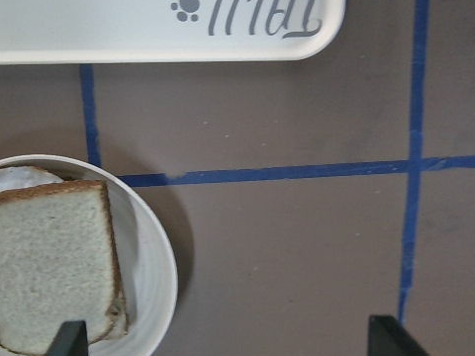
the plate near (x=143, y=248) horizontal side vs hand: Left.
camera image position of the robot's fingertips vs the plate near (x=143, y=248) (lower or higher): Lower.
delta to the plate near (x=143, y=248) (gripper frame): Left 5.1 centimeters / down 3.0 centimeters / forward 20.6 centimeters.
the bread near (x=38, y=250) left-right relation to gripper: Left.
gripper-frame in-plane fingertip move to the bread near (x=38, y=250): Left 12.3 centimeters / down 2.1 centimeters.
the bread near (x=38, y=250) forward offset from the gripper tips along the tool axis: 17.0 centimeters.
